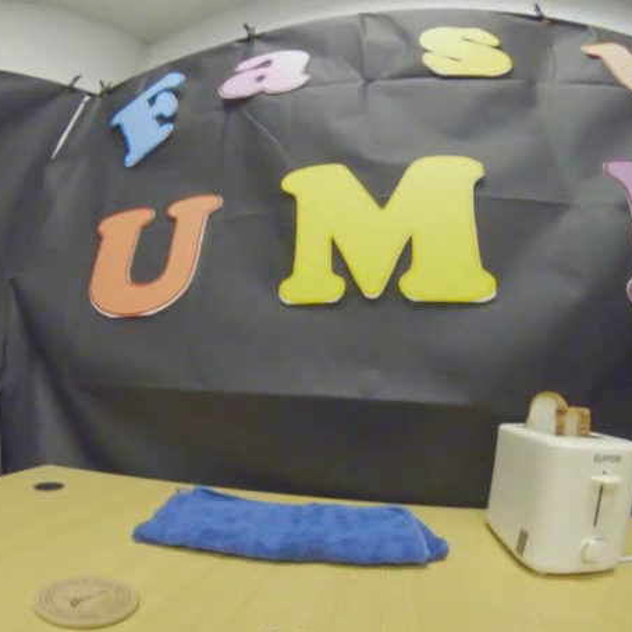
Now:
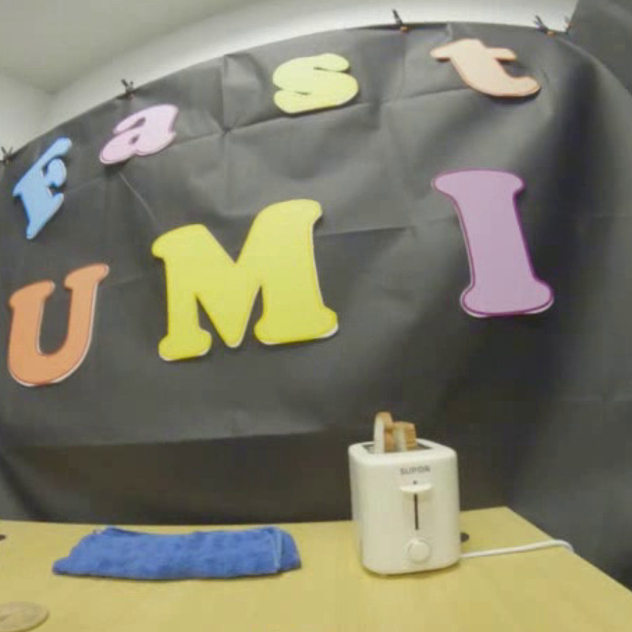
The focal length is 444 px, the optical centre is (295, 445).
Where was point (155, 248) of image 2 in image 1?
[285, 183]
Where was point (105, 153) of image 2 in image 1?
[225, 88]
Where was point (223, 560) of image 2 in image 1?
[362, 542]
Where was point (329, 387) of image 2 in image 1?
[479, 358]
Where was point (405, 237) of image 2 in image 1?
[572, 214]
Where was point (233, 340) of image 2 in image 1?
[371, 290]
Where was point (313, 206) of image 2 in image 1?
[474, 165]
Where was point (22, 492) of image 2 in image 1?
[85, 434]
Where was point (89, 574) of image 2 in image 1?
[186, 545]
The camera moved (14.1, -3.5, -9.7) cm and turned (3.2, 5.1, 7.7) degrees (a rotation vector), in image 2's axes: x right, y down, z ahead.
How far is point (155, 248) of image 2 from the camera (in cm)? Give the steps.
Match in image 1: (285, 183)
Lens distortion: too large to triangulate
Estimated depth: about 82.6 cm
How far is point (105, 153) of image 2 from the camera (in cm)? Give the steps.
Match in image 1: (225, 88)
Lens distortion: too large to triangulate
Estimated depth: about 87.4 cm
